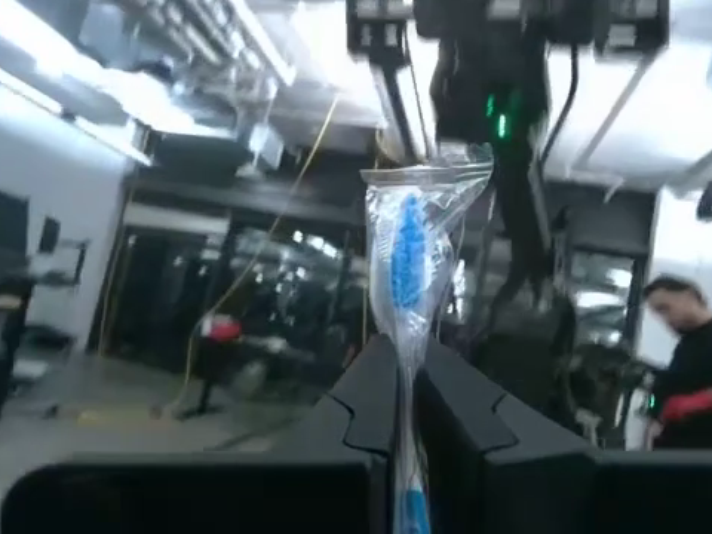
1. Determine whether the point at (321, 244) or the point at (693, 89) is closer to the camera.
point at (693, 89)
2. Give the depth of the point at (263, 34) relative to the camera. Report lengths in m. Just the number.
3.44
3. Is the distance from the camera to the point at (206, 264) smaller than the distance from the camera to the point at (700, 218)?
no
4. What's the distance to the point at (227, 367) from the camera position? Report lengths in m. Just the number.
4.51
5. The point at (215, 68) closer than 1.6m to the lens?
no
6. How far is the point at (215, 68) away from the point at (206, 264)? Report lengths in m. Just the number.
1.95
